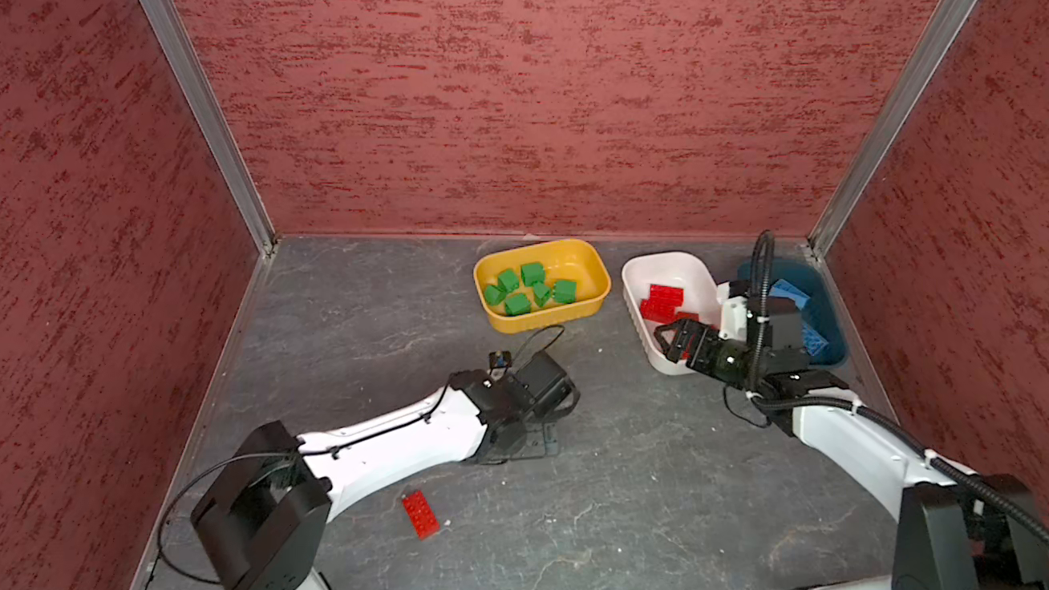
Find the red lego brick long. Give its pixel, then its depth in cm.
(424, 521), 85.3 cm
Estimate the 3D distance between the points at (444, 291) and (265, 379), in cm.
36.3
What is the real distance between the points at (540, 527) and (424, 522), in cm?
17.2
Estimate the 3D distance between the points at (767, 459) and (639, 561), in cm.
27.5
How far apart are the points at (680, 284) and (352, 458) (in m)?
0.822
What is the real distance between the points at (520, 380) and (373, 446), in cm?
21.4
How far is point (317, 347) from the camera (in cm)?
107.3
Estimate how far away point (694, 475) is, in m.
0.915
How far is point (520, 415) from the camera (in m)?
0.624
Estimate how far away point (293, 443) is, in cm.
47.1
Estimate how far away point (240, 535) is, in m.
0.459
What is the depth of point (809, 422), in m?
0.619
